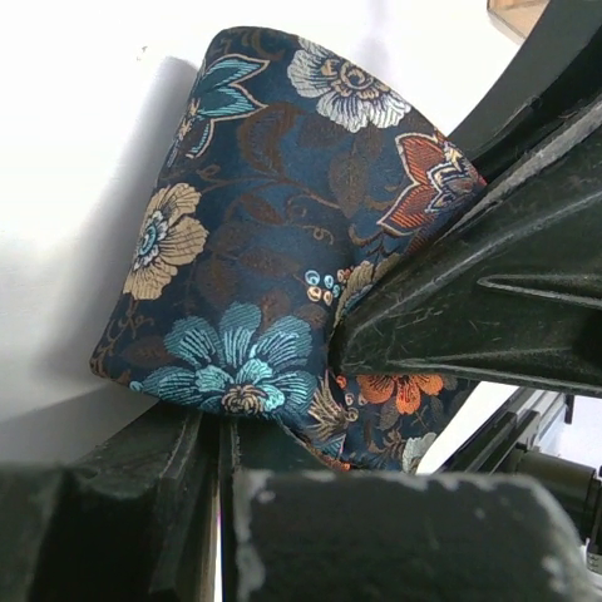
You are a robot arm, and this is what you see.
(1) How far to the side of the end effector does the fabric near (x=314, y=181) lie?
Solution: 1.9 centimetres right
